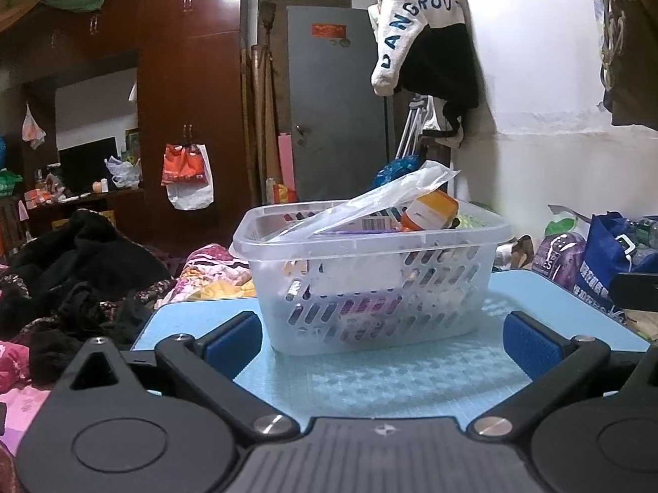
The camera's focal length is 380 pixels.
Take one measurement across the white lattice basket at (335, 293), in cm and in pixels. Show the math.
Physical span: about 24.1 cm
Edge pixels: (255, 282), (492, 264)
Span in pixels = sqrt((492 - 255)^2 + (282 - 264)^2) = 238 px
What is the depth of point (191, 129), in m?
2.21
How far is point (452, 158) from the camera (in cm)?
181.9
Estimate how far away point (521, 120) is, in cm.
124.8
